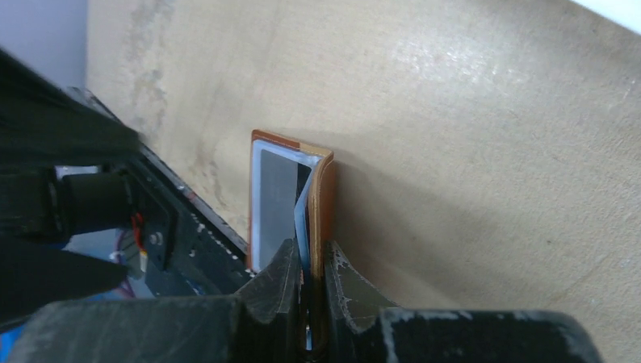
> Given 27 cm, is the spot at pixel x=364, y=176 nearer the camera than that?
Yes
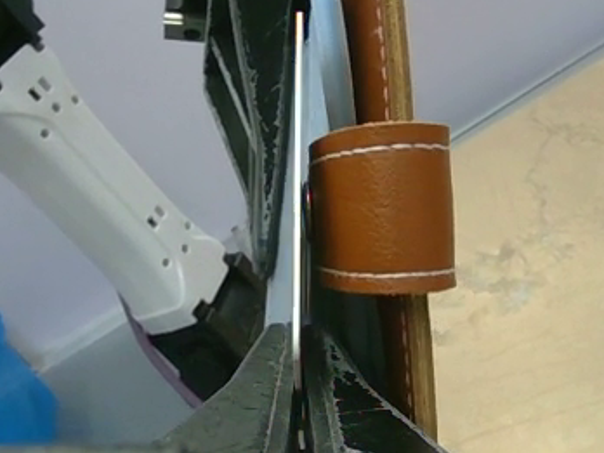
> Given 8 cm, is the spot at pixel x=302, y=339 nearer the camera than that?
No
